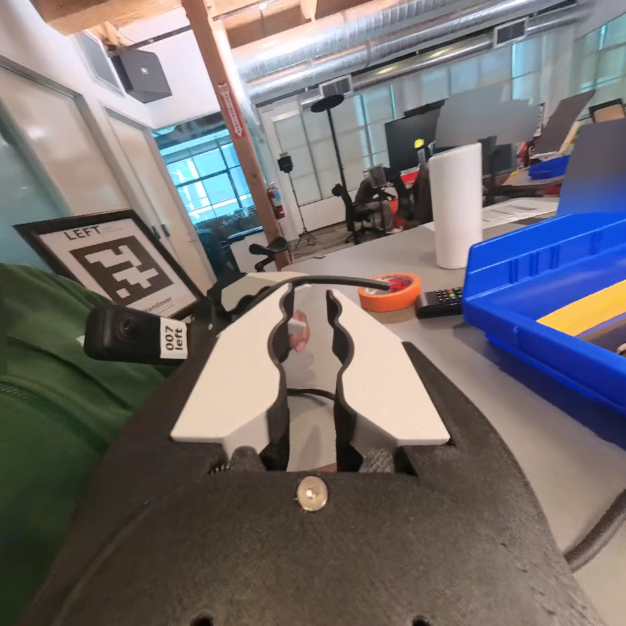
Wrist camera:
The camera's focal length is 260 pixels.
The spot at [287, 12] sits 378.6 cm from the camera.
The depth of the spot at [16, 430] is 18.0 cm.
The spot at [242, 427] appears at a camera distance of 6.6 cm.
